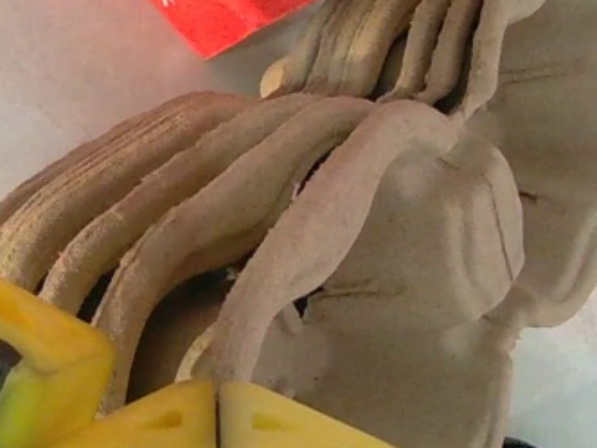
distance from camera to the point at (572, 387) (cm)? 33.9 cm
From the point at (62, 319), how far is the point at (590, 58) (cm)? 16.3 cm
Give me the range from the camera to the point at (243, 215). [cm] 11.9 cm
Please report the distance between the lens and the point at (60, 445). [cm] 7.3 cm
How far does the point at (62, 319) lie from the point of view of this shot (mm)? 88 mm
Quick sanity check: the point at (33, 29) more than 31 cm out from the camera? no
